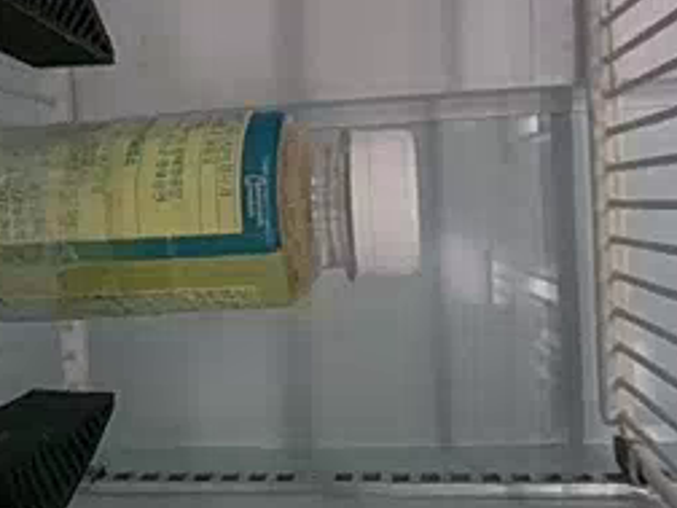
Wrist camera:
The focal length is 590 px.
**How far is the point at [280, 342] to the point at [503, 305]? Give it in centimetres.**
roughly 12.5cm

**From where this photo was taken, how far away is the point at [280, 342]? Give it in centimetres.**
roughly 33.3cm

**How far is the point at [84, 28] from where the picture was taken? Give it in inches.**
roughly 6.4in

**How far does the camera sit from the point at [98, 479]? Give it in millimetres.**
roughly 295mm

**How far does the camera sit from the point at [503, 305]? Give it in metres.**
roughly 0.321m

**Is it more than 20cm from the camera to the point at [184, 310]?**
no

